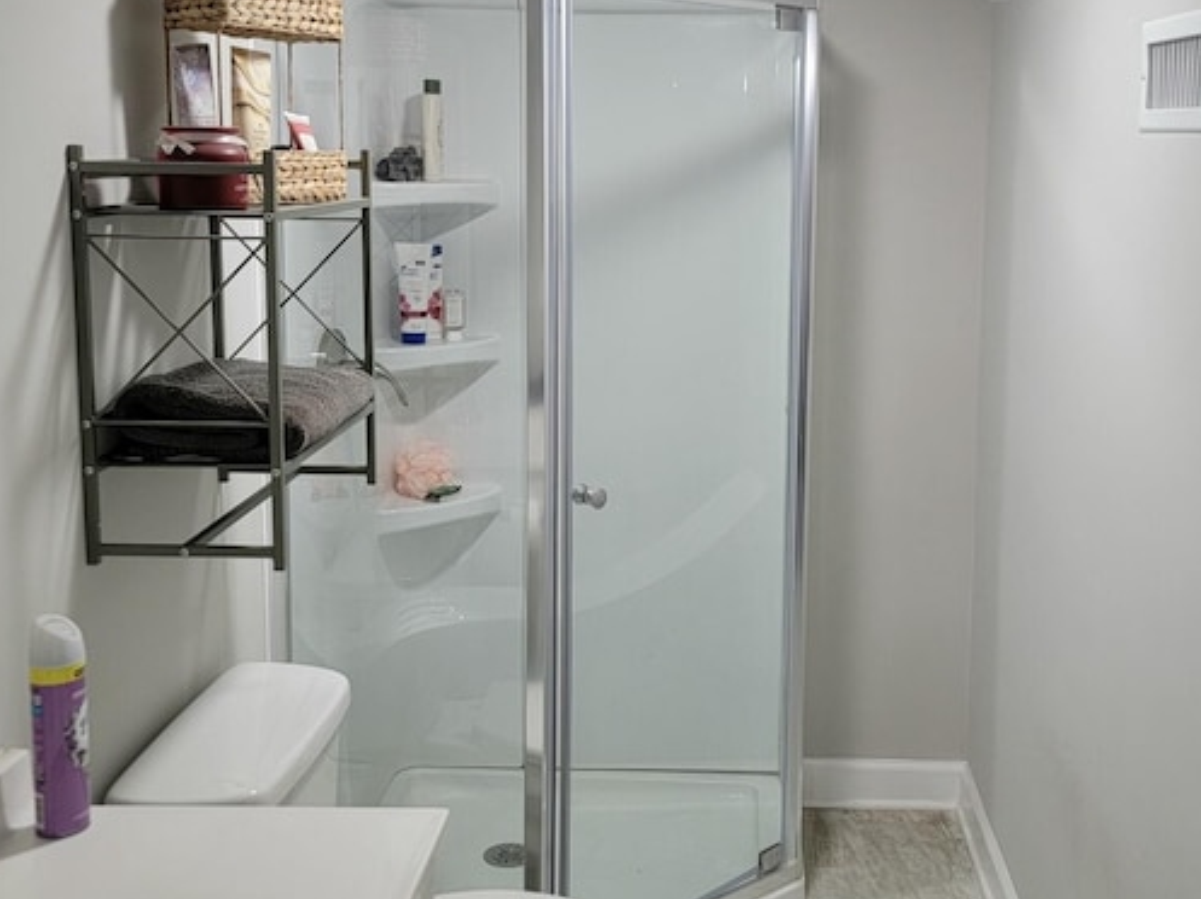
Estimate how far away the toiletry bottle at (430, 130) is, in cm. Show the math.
Opposite edges: (432, 77), (432, 182)
Real size ≈ 18.3 cm
Size in the image = 182 - 77 = 105 px
Focal length ≈ 1430 px
Depth = focal length · real size / size in the image = 1430 · 18.3 / 105 = 249.2 cm
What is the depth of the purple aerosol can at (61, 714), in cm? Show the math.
Opposite edges: (55, 615), (64, 840)
Real size ≈ 25.3 cm
Size in the image = √((64 - 55)² + (840 - 615)²) = 225 px
Depth = focal length · real size / size in the image = 1430 · 25.3 / 225 = 160.8 cm
